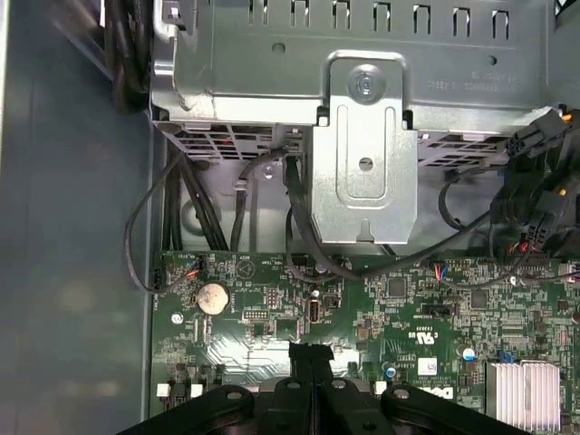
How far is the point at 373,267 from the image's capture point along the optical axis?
0.772 ft

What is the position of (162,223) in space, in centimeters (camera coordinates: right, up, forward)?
(-8.9, 0.0, 25.3)

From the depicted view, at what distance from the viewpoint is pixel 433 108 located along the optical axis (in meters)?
0.167

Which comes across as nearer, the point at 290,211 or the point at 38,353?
the point at 38,353

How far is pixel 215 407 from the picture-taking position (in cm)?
9.8

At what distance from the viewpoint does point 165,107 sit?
6.34 inches

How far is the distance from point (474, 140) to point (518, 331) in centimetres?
15.4

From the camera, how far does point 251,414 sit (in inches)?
4.07

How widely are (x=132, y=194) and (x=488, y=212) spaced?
220 millimetres

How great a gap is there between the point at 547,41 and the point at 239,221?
0.652 feet

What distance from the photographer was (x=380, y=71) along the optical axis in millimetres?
165

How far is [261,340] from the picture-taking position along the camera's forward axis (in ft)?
0.785

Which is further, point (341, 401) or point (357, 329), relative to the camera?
point (357, 329)

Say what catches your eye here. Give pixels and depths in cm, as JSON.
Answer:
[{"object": "motherboard", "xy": [408, 309], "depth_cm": 24.5}]

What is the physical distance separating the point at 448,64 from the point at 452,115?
2.4cm

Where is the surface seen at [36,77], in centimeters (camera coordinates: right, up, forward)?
(-8.6, 5.0, 12.1)

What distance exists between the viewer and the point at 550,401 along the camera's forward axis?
238 millimetres

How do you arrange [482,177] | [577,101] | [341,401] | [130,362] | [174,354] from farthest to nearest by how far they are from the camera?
[482,177], [174,354], [130,362], [577,101], [341,401]
